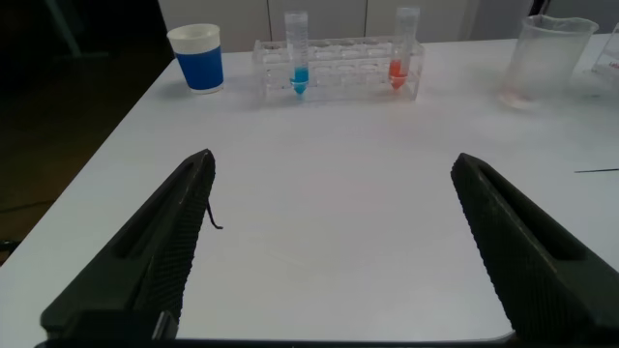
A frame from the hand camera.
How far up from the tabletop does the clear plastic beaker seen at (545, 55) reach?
0.103 m
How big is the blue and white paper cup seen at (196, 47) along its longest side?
0.104 m
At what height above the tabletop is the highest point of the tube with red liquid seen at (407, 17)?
0.115 m
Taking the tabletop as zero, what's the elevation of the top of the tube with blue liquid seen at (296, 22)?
0.118 m
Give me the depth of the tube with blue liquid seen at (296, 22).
0.410 m
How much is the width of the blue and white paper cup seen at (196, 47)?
0.065 m
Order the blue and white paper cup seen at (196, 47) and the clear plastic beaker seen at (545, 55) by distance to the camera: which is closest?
the clear plastic beaker
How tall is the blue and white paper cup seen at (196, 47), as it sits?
0.092 m
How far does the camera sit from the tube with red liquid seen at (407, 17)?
0.410 m
